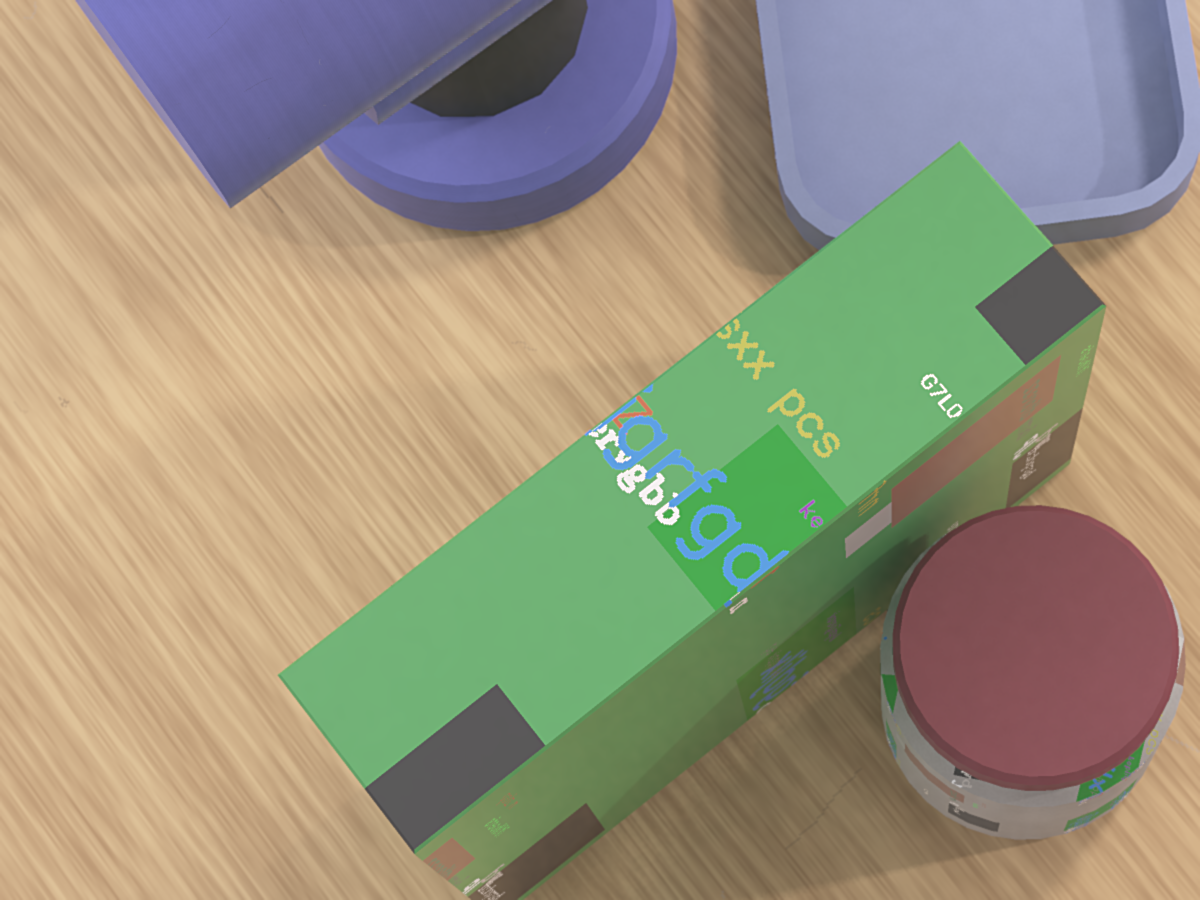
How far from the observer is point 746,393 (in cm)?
75.8

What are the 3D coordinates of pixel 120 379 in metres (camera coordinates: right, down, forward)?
(-0.147, -0.022, 0.945)

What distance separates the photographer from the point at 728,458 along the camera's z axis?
0.75m

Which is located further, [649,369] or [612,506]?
[649,369]

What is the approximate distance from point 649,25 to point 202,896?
0.948 feet

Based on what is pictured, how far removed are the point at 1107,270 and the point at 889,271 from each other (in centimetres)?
18.2

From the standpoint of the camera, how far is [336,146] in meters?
0.92

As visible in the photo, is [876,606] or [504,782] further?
[876,606]

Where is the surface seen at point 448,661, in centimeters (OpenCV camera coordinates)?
(-3.7, 5.1, 74.8)

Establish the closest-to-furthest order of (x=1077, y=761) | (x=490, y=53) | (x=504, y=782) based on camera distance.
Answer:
(x=504, y=782)
(x=1077, y=761)
(x=490, y=53)

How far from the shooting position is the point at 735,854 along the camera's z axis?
89.3cm

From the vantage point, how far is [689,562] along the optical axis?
749 mm

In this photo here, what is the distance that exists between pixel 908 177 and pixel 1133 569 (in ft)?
0.58

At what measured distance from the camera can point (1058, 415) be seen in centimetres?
83.4

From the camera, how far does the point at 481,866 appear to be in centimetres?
80.8

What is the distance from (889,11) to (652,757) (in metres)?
0.25

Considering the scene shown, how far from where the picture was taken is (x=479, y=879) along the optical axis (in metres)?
0.82
